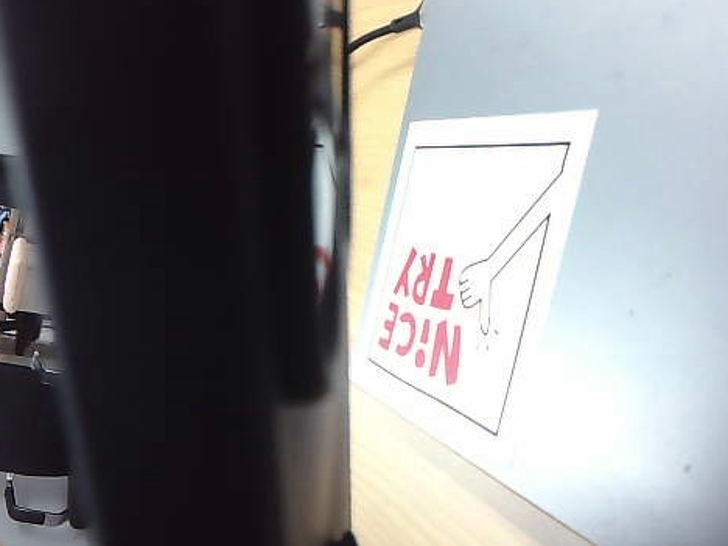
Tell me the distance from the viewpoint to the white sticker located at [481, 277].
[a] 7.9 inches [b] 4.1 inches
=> a
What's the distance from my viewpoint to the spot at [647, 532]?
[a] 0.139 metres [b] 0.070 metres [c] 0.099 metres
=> a
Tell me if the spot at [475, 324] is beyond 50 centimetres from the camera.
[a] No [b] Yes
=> a
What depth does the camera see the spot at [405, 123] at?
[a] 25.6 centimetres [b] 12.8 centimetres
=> a
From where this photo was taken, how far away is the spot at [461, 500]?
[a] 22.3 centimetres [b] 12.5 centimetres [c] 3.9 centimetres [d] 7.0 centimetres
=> a
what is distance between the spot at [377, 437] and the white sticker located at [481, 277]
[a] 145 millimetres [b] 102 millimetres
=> b
